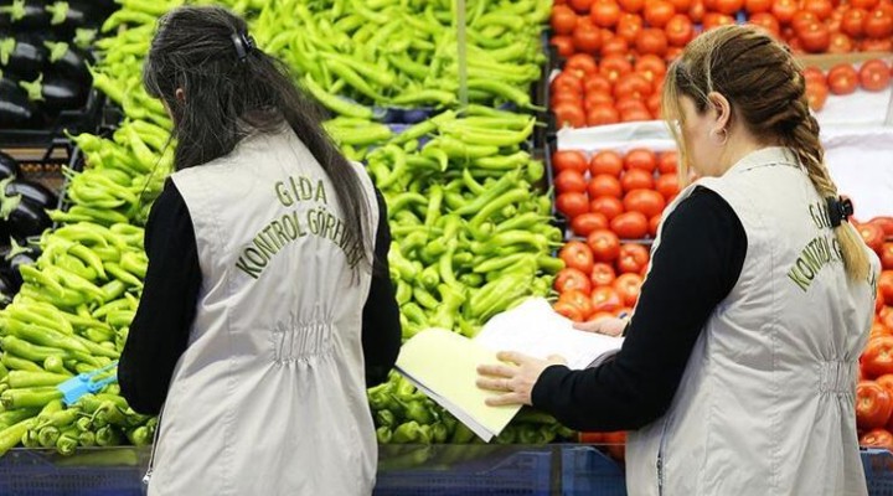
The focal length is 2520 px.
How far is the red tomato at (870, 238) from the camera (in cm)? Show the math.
Endpoints: (873, 223), (873, 249)
Real size ≈ 8.9 cm
Size in pixels = 249 − 223 = 26 px
Distance from the camera = focal length × real size / size in pixels = 2520 × 8.9 / 26 = 862.6 cm
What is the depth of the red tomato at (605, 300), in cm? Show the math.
Endpoints: (590, 301), (623, 301)
Real size ≈ 10.5 cm
Size in pixels = 623 − 590 = 33 px
Distance from the camera = focal length × real size / size in pixels = 2520 × 10.5 / 33 = 801.8 cm
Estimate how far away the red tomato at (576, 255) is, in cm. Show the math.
Endpoints: (559, 251), (594, 262)
Real size ≈ 12.4 cm
Size in pixels = √((594 − 559)² + (262 − 251)²) = 37 px
Distance from the camera = focal length × real size / size in pixels = 2520 × 12.4 / 37 = 844.5 cm
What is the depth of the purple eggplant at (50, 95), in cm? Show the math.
Endpoints: (18, 83), (89, 93)
Real size ≈ 29.1 cm
Size in pixels = √((89 − 18)² + (93 − 83)²) = 72 px
Distance from the camera = focal length × real size / size in pixels = 2520 × 29.1 / 72 = 1018.5 cm
